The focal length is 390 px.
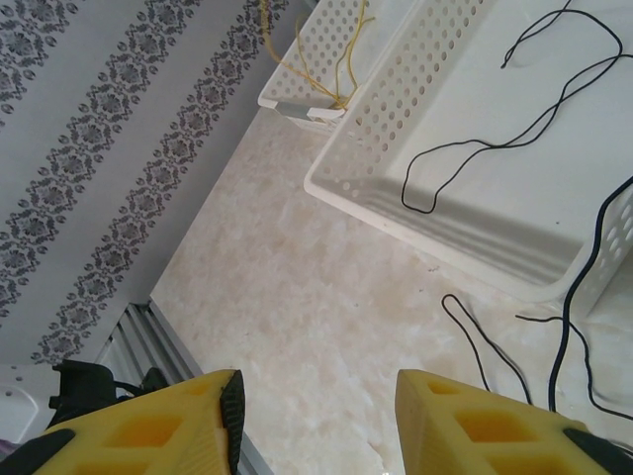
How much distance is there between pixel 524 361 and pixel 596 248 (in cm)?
11.1

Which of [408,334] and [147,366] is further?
[147,366]

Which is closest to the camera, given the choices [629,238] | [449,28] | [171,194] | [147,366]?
[629,238]

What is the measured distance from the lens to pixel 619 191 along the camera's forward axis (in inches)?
7.63

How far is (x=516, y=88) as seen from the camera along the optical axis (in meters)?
0.360

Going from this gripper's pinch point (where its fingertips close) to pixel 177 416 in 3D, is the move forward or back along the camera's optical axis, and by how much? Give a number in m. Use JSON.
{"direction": "back", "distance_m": 0.023}

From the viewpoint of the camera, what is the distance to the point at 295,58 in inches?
21.65

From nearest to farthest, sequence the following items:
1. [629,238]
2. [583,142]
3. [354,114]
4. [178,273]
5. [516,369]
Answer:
[629,238]
[516,369]
[583,142]
[354,114]
[178,273]

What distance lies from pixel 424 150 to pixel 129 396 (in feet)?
1.503

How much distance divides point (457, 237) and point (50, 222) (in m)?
0.638

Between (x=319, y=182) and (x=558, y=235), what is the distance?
207mm

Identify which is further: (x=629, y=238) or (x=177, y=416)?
(x=629, y=238)

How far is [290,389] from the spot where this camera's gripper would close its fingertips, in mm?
321

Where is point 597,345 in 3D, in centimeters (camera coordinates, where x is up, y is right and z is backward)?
(-6.5, 17.6, -24.1)

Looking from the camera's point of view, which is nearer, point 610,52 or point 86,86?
point 610,52

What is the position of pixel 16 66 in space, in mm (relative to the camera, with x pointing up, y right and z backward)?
(255, -439, -562)

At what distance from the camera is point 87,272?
2.268 ft

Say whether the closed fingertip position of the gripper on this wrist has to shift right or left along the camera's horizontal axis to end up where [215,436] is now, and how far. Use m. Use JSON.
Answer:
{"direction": "left", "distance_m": 0.020}

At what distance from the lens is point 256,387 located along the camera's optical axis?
1.391 ft

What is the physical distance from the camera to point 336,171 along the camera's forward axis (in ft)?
1.295

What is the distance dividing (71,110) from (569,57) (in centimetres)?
67.4

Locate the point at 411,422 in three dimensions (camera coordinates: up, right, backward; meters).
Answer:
(-0.037, 0.020, -0.080)

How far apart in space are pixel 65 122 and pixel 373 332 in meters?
0.588

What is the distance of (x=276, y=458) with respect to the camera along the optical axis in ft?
1.200

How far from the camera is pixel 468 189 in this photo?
349mm

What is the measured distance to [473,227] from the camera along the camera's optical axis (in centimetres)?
33.1

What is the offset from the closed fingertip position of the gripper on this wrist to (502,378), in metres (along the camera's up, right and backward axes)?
(-0.060, 0.129, -0.176)
